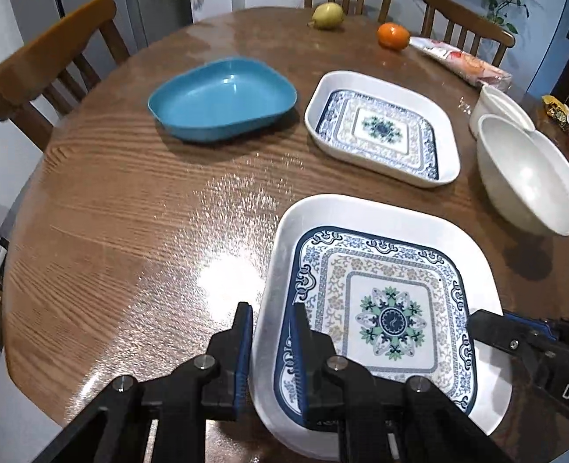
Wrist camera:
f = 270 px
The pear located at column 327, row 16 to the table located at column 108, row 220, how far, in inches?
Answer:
Roughly 19.2in.
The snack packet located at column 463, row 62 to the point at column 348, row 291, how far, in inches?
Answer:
Roughly 19.3in.
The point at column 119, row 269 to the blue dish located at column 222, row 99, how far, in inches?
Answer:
Roughly 7.7in.
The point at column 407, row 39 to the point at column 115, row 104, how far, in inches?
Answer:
Roughly 18.9in.
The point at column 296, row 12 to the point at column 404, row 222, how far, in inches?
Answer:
Roughly 23.6in.
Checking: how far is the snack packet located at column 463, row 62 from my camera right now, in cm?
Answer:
Approximately 33.5cm.
